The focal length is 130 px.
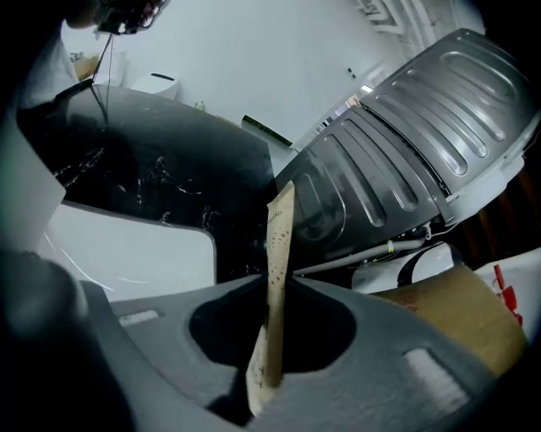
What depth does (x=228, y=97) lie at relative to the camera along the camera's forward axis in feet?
4.216

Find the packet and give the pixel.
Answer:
[279,253]

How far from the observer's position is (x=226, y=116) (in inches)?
58.94

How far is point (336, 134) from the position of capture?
436 mm

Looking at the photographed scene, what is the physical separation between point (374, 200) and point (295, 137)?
2062mm

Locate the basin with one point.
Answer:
(127, 245)

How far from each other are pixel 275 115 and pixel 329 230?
6.296ft

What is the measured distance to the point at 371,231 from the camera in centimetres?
31.2

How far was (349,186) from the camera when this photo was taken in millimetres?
382

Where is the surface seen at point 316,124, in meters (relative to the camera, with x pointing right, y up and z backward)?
(0.696, 1.424, -1.763)

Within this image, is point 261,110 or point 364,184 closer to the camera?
point 364,184

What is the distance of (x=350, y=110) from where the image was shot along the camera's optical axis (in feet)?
1.267

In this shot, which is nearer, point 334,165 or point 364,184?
point 364,184

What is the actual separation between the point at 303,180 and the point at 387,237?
39.2 cm

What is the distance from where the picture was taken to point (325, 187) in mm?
456

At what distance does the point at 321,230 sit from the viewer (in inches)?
17.69

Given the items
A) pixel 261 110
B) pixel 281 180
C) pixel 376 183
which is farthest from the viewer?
pixel 261 110

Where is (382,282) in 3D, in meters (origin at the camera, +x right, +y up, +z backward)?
(0.712, -0.458, -0.619)

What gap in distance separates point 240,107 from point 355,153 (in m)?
1.801
